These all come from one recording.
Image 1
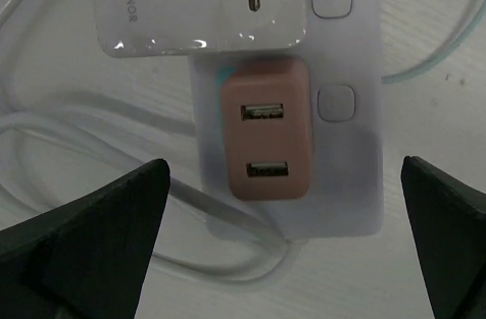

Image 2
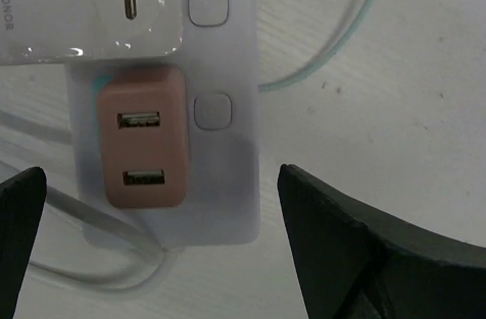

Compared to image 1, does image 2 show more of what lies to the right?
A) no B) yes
B

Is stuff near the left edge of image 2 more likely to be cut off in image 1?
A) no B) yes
A

